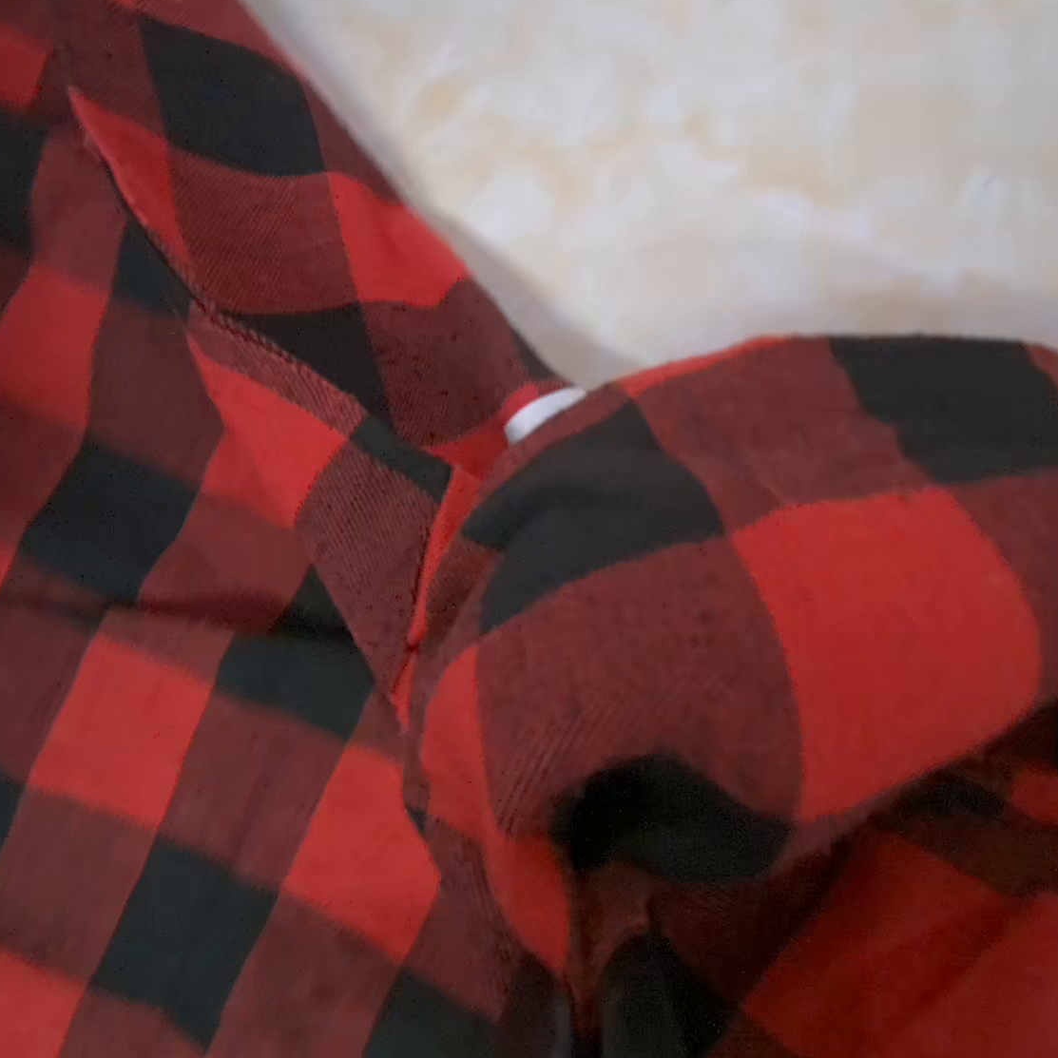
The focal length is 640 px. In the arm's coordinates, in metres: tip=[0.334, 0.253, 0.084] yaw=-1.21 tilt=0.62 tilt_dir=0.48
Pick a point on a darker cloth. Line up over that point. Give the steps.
Darker cloth: pixel (272, 613)
Where the gripper would land: (593, 829)
Error right in the image ≈ -0.086 m
Error up in the image ≈ 0.050 m
Image right, in the arm's axes = (cos(yaw), sin(yaw)) = (cos(-1.21), sin(-1.21)) = (0.353, -0.936)
Image up, in the arm's axes = (-sin(yaw), cos(yaw)) = (0.936, 0.353)
Move = error right × image right + error up × image up = -0.086 × (0.353, -0.936) + 0.050 × (0.936, 0.353) = (0.016, 0.098) m
New position = tip + move = (0.334, 0.253) + (0.016, 0.098) = (0.350, 0.351) m
Distance to move = √(0.016² + 0.098²) = 0.099 m
Lined up before the move (within 0.02 m)? 0.099 ≥ 0.02, so no
